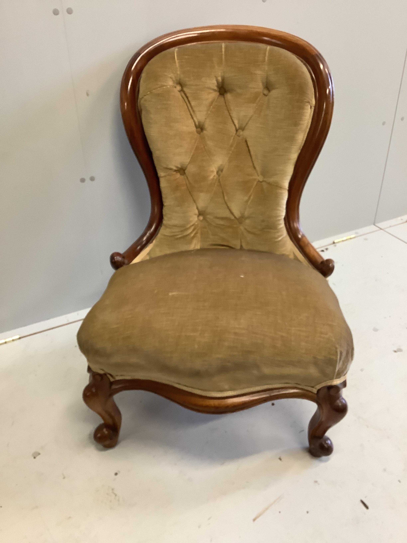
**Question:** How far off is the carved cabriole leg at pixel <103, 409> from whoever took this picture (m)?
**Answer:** 1.29 meters

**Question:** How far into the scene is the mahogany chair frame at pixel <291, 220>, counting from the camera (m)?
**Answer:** 1.42 meters

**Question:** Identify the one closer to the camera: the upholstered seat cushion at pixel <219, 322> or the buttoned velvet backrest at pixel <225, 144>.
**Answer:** the upholstered seat cushion

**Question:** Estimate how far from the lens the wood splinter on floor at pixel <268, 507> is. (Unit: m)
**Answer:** 1.25 meters

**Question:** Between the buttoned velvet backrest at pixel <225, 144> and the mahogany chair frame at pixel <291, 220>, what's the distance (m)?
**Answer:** 0.25 meters

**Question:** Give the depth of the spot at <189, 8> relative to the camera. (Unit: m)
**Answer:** 1.44 meters

